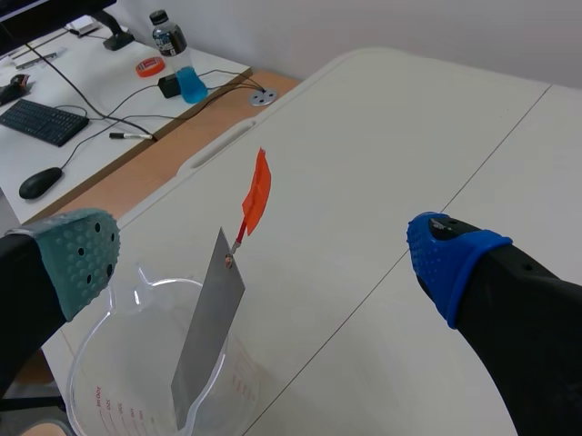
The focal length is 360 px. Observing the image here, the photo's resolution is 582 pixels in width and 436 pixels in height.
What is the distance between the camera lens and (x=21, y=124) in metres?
1.047

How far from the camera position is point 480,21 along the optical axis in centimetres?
51.3

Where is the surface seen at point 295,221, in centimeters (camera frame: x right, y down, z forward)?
(-0.1, 0.5, 34.9)

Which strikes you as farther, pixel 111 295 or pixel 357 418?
pixel 111 295

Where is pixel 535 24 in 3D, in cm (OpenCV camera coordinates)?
(31.9, -25.6, 46.9)

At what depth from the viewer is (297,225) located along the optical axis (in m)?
0.345

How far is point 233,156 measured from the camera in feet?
1.388

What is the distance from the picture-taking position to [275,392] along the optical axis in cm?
25.5

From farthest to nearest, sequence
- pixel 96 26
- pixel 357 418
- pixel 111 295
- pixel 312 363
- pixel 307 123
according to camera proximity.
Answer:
pixel 96 26 → pixel 307 123 → pixel 111 295 → pixel 312 363 → pixel 357 418

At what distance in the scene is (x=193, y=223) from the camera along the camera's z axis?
1.212ft

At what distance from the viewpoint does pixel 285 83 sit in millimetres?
918

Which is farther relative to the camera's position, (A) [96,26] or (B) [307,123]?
(A) [96,26]

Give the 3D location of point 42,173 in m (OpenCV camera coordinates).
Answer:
(-0.607, -0.103, 0.838)

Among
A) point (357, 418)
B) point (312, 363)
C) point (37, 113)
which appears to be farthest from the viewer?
point (37, 113)

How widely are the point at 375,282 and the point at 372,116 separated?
8.52 inches

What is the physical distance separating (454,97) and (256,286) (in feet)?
1.029

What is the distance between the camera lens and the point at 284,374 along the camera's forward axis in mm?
262

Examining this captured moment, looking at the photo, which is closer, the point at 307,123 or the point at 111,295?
the point at 111,295

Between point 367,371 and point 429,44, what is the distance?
55.5 centimetres

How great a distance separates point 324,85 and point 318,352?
0.350 metres

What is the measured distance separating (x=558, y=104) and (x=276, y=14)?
635mm

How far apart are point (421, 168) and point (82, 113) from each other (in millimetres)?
1044

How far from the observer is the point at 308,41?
0.791 metres
